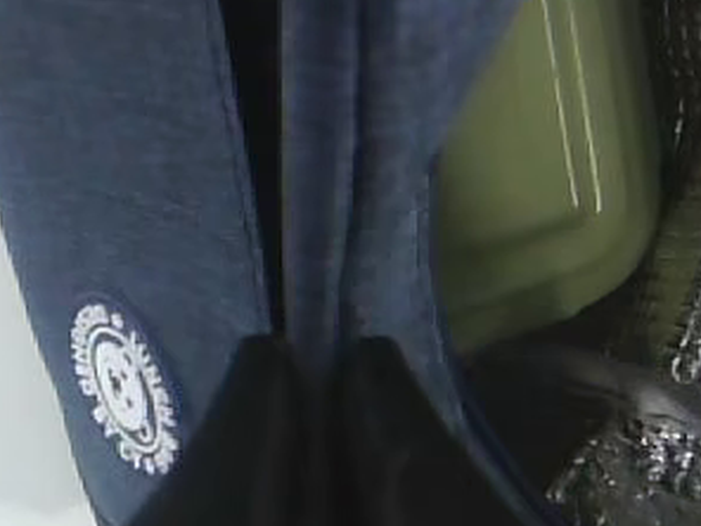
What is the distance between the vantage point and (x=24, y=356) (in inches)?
11.66

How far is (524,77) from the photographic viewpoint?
9.78 inches

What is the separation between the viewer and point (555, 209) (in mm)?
260

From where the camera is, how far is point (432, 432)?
3.89 inches

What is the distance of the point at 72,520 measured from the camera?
31.6 centimetres

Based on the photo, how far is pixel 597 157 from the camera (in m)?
0.256

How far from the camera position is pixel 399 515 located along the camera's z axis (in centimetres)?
8.7

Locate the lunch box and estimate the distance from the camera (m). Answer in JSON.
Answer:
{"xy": [545, 181], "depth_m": 0.257}
